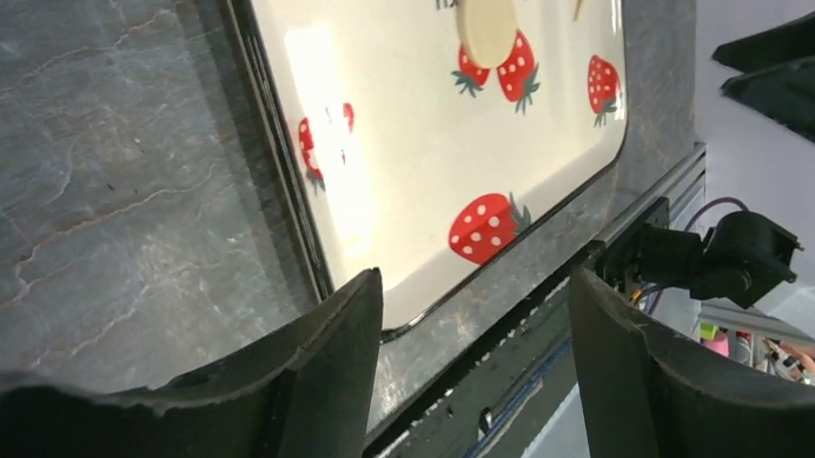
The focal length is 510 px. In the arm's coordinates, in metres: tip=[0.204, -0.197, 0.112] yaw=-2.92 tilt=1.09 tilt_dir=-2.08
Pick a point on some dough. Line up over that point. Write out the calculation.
Dough: pixel (486, 13)
Spot straight below the gripper: (267, 231)
Offset right in the image ≈ 0.147 m
Offset up in the image ≈ 0.114 m
Image right, in the arm's axes = (cos(yaw), sin(yaw)) = (cos(-2.92), sin(-2.92)) = (-0.976, -0.220)
Image up, in the arm's axes = (-sin(yaw), cos(yaw)) = (0.220, -0.976)
Move = offset right × image right + offset up × image up = 0.147 × (-0.976, -0.220) + 0.114 × (0.220, -0.976) = (-0.118, -0.144) m
Goal = tip + move = (0.204, -0.197) + (-0.118, -0.144) = (0.086, -0.341) m
Length of the move = √((-0.118)² + (-0.144)²) = 0.186 m
Lined up before moving (within 0.02 m)? 0.186 ≥ 0.02, so no
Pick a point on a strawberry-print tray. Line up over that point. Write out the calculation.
Strawberry-print tray: pixel (435, 146)
Spot straight below the gripper: (267, 231)
Offset right in the image ≈ 0.103 m
Offset up in the image ≈ 0.033 m
Image right, in the arm's axes = (cos(yaw), sin(yaw)) = (cos(-2.92), sin(-2.92)) = (-0.976, -0.220)
Image up, in the arm's axes = (-sin(yaw), cos(yaw)) = (0.220, -0.976)
Move = offset right × image right + offset up × image up = 0.103 × (-0.976, -0.220) + 0.033 × (0.220, -0.976) = (-0.093, -0.055) m
Goal = tip + move = (0.204, -0.197) + (-0.093, -0.055) = (0.111, -0.252) m
Length of the move = √((-0.093)² + (-0.055)²) = 0.108 m
Lined up before moving (within 0.02 m)? 0.108 ≥ 0.02, so no
